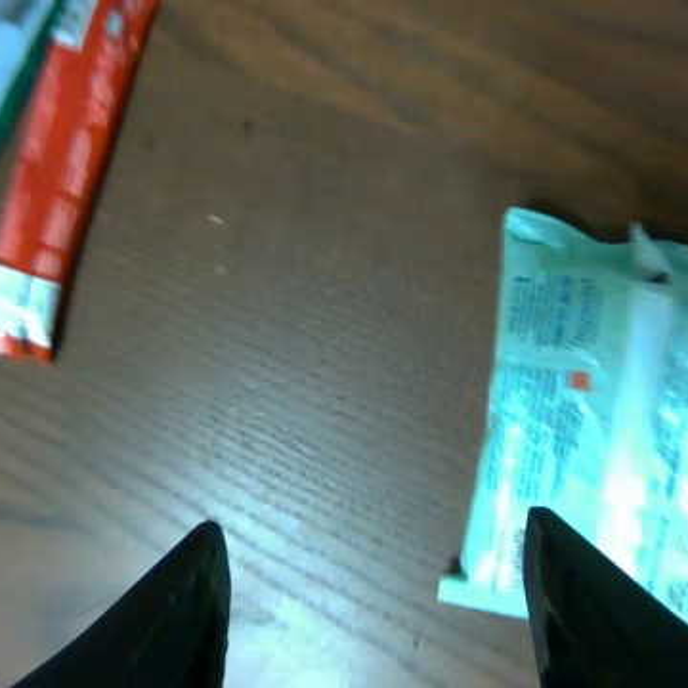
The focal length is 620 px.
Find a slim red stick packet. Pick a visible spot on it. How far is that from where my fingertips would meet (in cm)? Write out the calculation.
Where the fingertips would meet: at (359, 568), depth ≈ 9.5 cm
Slim red stick packet: at (102, 29), depth ≈ 22.1 cm
Forward = object depth - fingertip depth = 22.1 - 9.5 = 12.6 cm
Right of the fingertips ≈ -9.3 cm
Down from the fingertips ≈ -14.6 cm
Distance = √(forward² + right² + down²) = √(12.6² + (-9.3)² + (-14.6)²) = 21.4 cm
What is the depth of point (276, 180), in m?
0.220
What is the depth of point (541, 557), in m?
0.084
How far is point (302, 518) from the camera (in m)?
0.222
